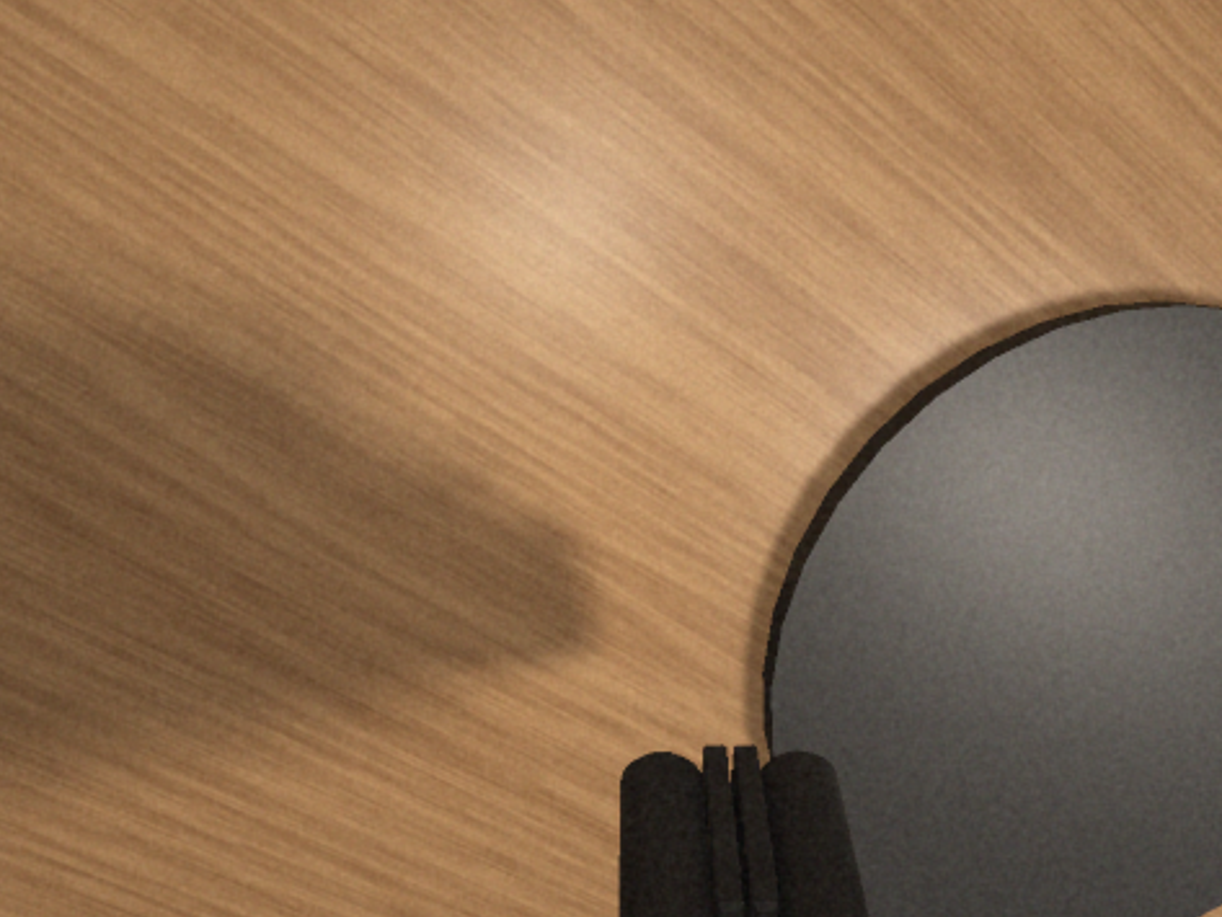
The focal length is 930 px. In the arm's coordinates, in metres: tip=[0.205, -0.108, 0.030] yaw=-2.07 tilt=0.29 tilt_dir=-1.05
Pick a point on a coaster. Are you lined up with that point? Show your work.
Coaster: pixel (1104, 626)
Going straight down, the gripper lands at: (672, 661)
Error right in the picture ~ 0.060 m
Error up in the picture ~ 0.002 m
Picture right, in the arm's axes = (cos(yaw), sin(yaw)) = (cos(-2.07), sin(-2.07)) = (-0.479, -0.878)
Picture up, in the arm's axes = (-sin(yaw), cos(yaw)) = (0.878, -0.479)
Move = error right * picture right + error up * picture up = 0.060 * (-0.479, -0.878) + 0.002 * (0.878, -0.479) = (-0.027, -0.054) m
New position = tip + move = (0.205, -0.108) + (-0.027, -0.054) = (0.178, -0.162) m
Length of the move = sqrt((-0.027)**2 + (-0.054)**2) = 0.060 m
Lined up (within 0.02 m)? 0.060 >= 0.02, so no
